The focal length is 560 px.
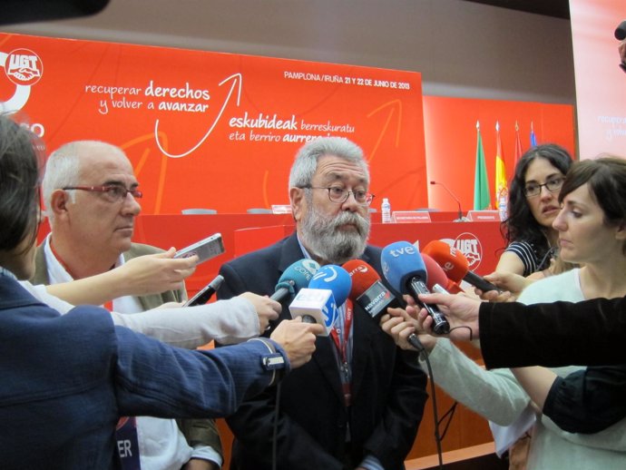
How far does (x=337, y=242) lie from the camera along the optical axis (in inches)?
75.7

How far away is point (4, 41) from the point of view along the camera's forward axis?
5.40 meters

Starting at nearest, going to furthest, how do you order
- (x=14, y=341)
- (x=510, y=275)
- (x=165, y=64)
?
(x=14, y=341) → (x=510, y=275) → (x=165, y=64)

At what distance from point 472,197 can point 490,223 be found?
3.66 meters

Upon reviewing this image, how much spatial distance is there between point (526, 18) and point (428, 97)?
2.48m

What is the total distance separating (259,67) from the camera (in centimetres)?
636

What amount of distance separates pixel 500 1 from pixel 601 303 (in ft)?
27.6

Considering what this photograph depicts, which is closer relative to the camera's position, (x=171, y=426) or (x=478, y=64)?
(x=171, y=426)

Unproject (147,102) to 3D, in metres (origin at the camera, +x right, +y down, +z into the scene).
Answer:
(-1.75, -1.39, 5.86)

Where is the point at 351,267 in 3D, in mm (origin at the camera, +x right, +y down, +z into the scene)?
(110, 92, 1581)

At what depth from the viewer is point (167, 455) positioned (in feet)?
5.00

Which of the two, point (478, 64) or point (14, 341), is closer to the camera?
point (14, 341)

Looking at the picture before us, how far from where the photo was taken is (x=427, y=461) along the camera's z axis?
233cm

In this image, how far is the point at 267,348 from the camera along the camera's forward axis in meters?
1.16

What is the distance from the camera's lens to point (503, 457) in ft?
7.89

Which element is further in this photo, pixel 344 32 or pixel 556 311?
pixel 344 32

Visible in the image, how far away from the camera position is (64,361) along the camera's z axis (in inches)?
33.9

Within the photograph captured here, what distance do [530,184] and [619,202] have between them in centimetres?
111

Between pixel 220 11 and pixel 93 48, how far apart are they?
1.97m

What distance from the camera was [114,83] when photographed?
5738mm

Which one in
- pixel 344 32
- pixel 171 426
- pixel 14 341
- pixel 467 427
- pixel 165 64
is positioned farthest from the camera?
pixel 344 32

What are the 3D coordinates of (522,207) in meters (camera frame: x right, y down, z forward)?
(0.98, -0.13, 2.62)

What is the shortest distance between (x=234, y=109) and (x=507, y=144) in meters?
4.20
